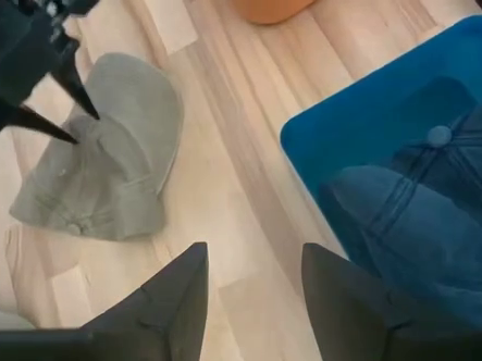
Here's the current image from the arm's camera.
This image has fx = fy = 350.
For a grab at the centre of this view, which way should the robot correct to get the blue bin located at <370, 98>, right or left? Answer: right
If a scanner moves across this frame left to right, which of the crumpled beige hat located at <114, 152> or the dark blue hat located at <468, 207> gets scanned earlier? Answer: the crumpled beige hat
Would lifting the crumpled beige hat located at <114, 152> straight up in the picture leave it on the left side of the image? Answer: yes
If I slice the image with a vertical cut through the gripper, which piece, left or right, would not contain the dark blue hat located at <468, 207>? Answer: left
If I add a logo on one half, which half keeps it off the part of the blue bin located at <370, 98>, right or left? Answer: left
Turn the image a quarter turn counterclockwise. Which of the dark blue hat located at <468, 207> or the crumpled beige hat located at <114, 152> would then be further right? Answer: the dark blue hat
